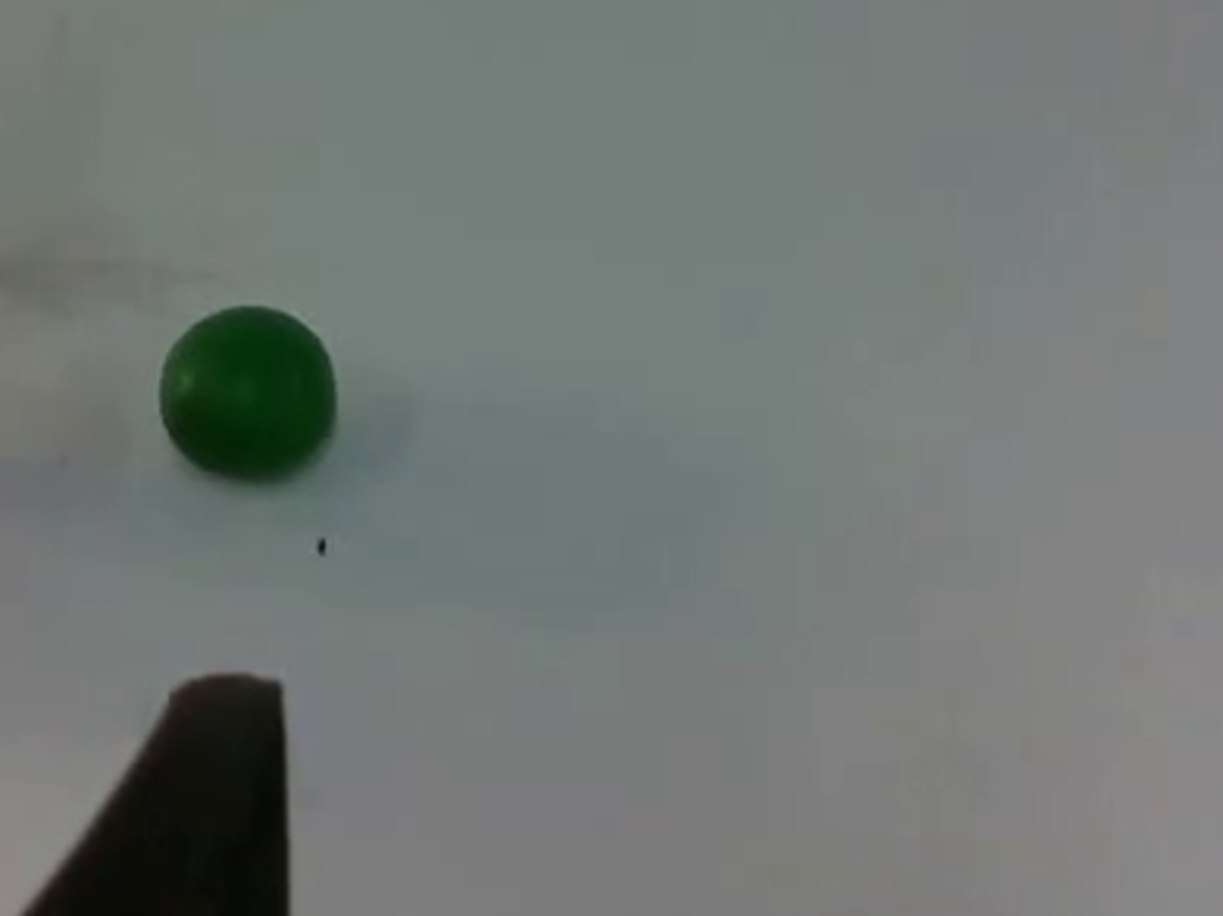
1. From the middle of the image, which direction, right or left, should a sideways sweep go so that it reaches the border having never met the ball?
Right
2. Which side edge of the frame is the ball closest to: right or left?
Left
